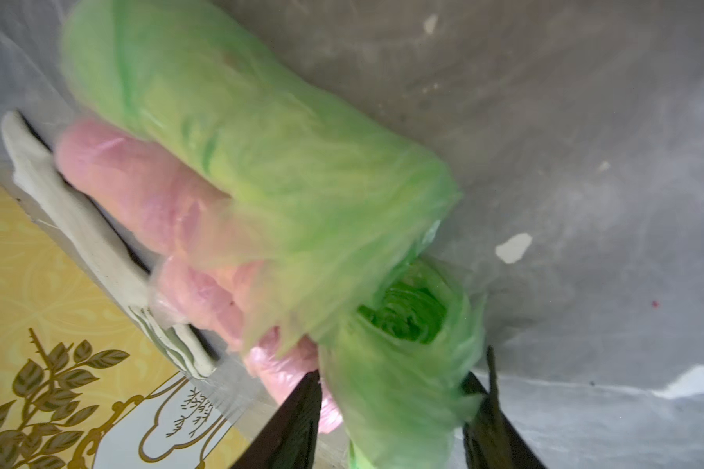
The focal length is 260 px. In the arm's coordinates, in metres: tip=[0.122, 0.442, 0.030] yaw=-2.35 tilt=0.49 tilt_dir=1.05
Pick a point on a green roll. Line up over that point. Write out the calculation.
Green roll: pixel (406, 365)
Going straight down, the gripper lands at: (385, 386)
Gap right in the picture ≈ 0.009 m
Gap up in the picture ≈ 0.029 m
Picture right, in the arm's axes = (cos(yaw), sin(yaw)) = (cos(-2.35), sin(-2.35)) = (-0.703, -0.711)
Picture up, in the arm's axes = (-sin(yaw), cos(yaw)) = (0.711, -0.703)
Move = gap right × picture right + gap up × picture up = 0.009 × (-0.703, -0.711) + 0.029 × (0.711, -0.703) = (0.014, -0.027) m
New position = tip + move = (0.122, 0.442) + (0.014, -0.027) = (0.136, 0.415) m
Length of the move = √(0.014² + (-0.027)²) = 0.030 m
Lined up to begin with (within 0.02 m)? 0.030 ≥ 0.02, so no
